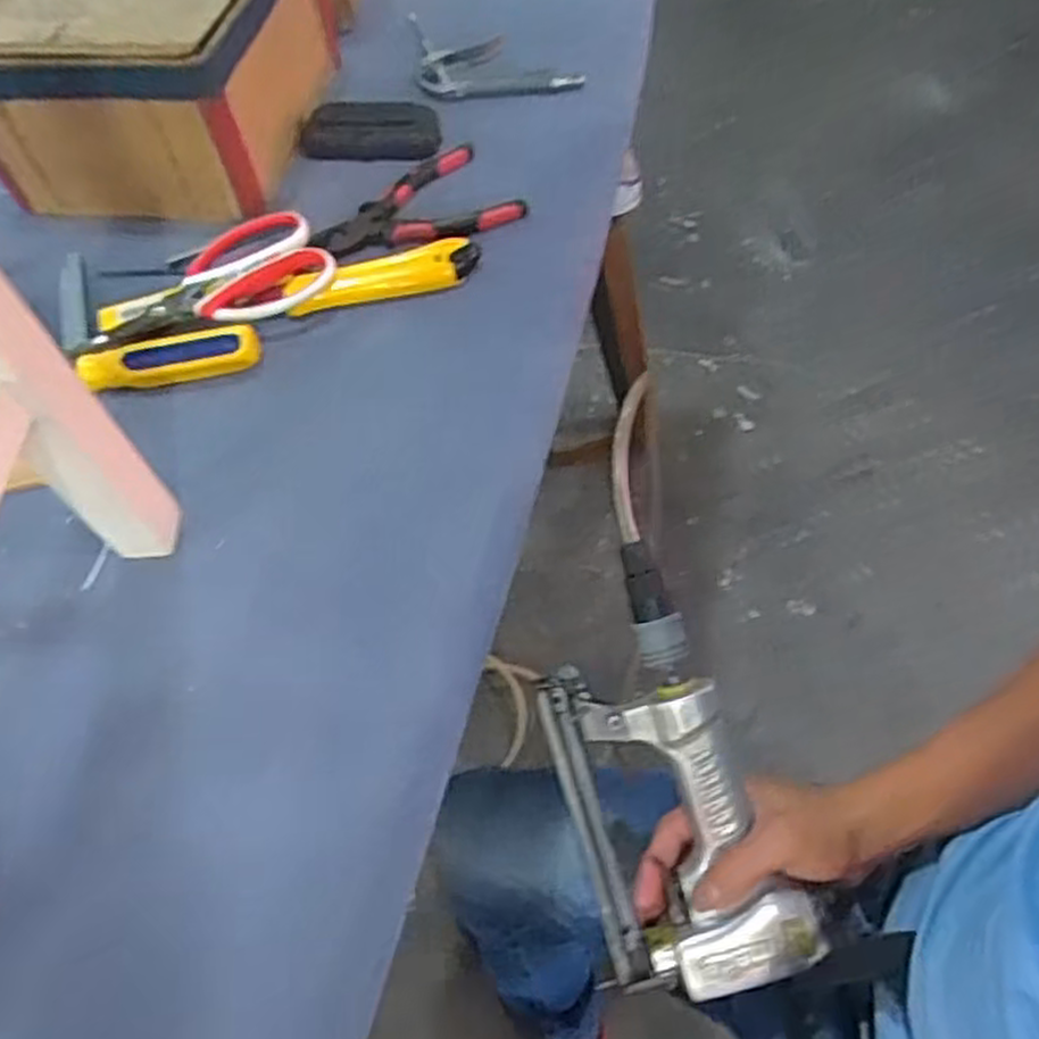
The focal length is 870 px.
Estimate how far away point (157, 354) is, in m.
0.56
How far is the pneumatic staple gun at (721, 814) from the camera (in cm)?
50.7
